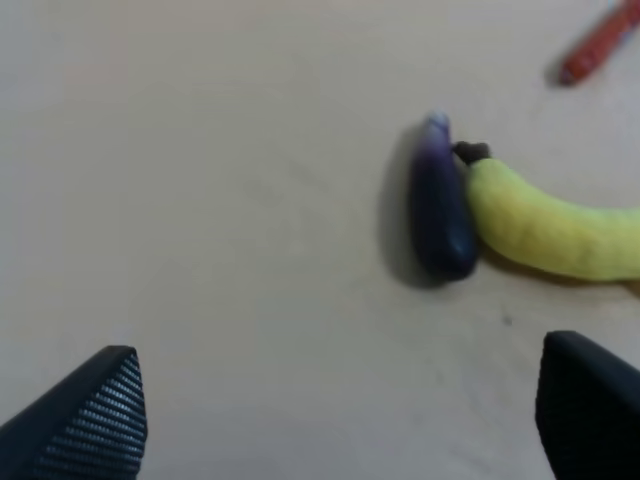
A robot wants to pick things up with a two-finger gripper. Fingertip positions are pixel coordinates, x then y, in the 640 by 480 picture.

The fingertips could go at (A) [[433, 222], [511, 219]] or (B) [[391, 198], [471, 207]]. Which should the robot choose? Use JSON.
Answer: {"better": "B", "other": "finger_hits_object"}

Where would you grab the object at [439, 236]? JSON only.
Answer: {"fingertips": [[392, 198], [469, 199]]}

